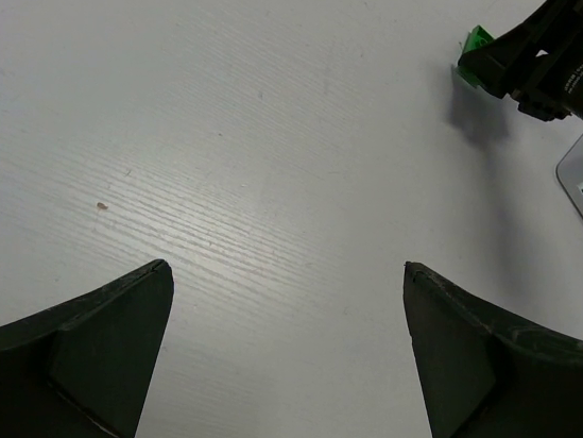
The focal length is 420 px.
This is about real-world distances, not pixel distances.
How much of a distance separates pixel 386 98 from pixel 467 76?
98 mm

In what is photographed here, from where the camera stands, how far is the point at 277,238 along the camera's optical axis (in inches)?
12.89

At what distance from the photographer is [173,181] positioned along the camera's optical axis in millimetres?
304

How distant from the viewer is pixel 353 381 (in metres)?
0.329

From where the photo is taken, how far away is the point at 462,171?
42.3 cm

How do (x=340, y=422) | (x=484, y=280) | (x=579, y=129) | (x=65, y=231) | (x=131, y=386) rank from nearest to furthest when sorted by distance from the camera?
(x=131, y=386)
(x=65, y=231)
(x=340, y=422)
(x=484, y=280)
(x=579, y=129)

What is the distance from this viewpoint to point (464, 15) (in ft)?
1.552

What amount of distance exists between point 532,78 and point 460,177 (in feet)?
0.358

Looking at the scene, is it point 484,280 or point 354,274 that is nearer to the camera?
point 354,274

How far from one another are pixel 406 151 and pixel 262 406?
25.8 centimetres

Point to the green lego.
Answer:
[478, 43]

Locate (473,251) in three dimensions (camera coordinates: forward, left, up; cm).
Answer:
(40.8, -18.0, -3.2)

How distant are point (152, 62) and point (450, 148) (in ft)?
0.957

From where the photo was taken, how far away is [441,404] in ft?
0.351

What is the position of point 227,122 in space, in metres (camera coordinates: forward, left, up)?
(0.330, 0.050, 0.075)

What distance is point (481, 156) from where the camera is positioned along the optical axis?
43.9 cm

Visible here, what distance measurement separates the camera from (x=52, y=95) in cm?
28.3

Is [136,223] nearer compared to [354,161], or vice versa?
[136,223]
